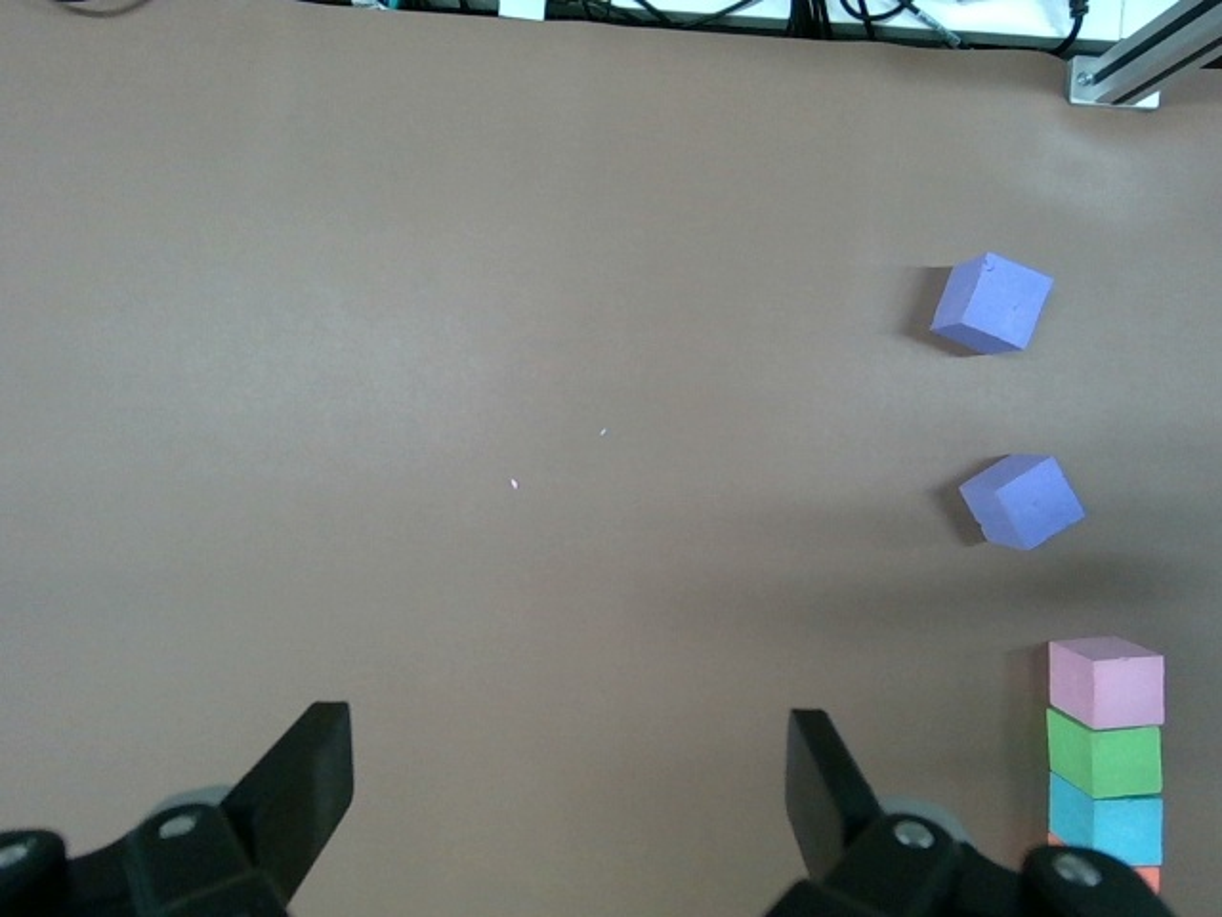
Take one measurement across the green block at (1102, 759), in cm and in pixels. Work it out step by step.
Real size: about 5.9 cm
Edges: (1096, 798), (1108, 730)
Apparent size = sqrt((1108 - 1096)^2 + (798 - 730)^2) = 69 px
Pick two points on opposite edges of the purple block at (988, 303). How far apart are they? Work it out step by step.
Real size: about 7.7 cm
Edges: (947, 286), (1035, 323)
Apparent size = sqrt((1035 - 947)^2 + (323 - 286)^2) = 95 px
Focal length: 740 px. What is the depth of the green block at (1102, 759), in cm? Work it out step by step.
Distance from the camera = focal length * real size / apparent size = 740 * 5.9 / 69 = 63.3 cm
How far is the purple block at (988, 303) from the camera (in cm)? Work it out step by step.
Distance from the camera = focal length * real size / apparent size = 740 * 7.7 / 95 = 60.0 cm
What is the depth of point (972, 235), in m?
0.66
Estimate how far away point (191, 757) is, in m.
0.65
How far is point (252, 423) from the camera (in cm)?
63.8
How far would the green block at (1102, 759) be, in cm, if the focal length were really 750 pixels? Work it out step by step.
Distance from the camera = focal length * real size / apparent size = 750 * 5.9 / 69 = 64.1 cm
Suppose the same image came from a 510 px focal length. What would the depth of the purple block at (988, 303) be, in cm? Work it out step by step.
Distance from the camera = focal length * real size / apparent size = 510 * 7.7 / 95 = 41.3 cm
